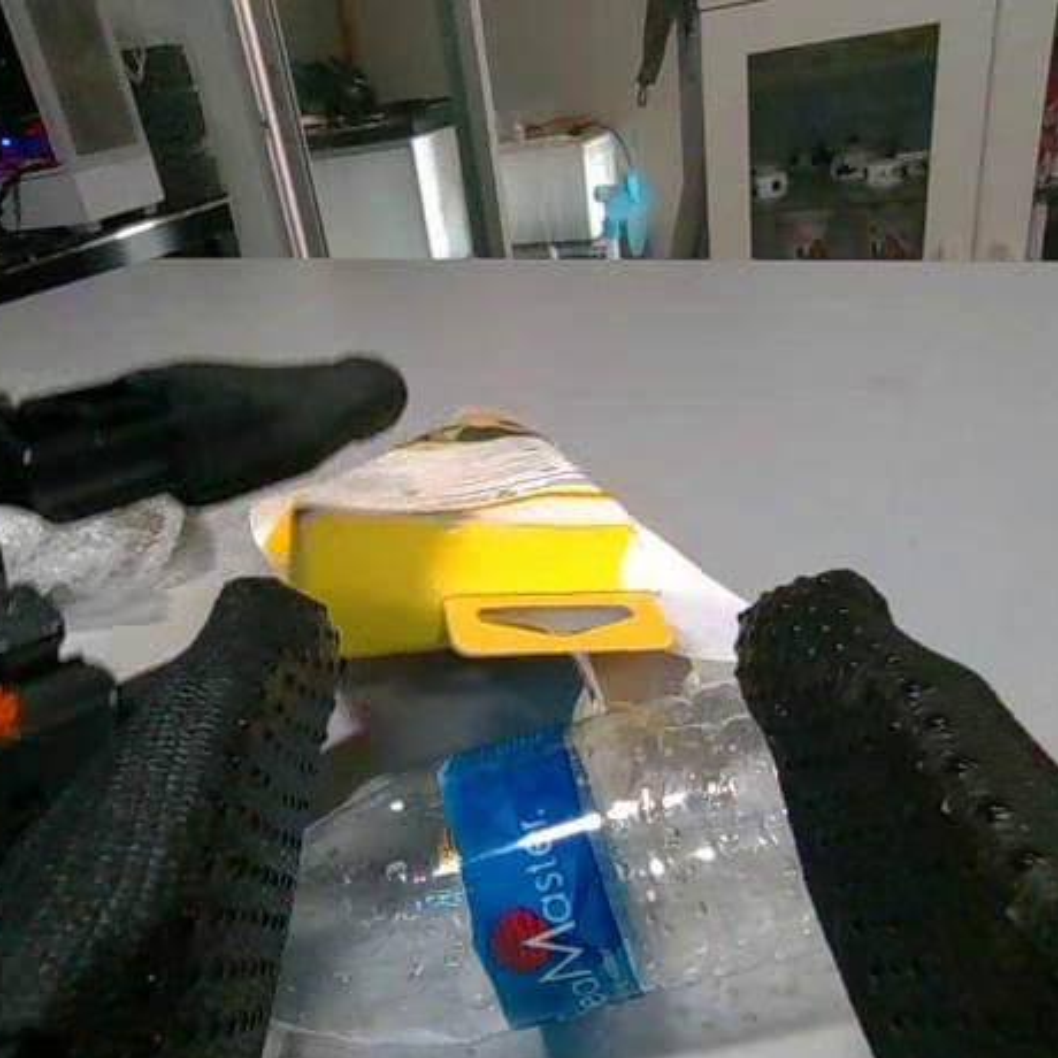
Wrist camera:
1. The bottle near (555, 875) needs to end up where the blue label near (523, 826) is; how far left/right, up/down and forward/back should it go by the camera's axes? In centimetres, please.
left 0.5 / up 0.7 / forward 0.4
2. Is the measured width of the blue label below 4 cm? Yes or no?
Yes
